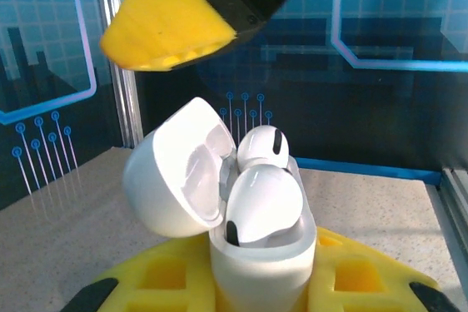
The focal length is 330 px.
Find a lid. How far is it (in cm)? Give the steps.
Position in the image: (178, 170)
Edge pixels: (151, 132), (222, 220)
Apparent size = sqrt((222 - 151)^2 + (220 - 132)^2) = 113 px
Real size ≈ 2.1 cm
Depth = focal length * real size / apparent size = 330 * 2.1 / 113 = 6.1 cm
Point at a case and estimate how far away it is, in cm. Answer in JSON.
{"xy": [261, 261], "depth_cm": 5.4}
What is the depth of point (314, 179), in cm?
62.4
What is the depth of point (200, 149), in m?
0.07
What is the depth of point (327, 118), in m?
0.69
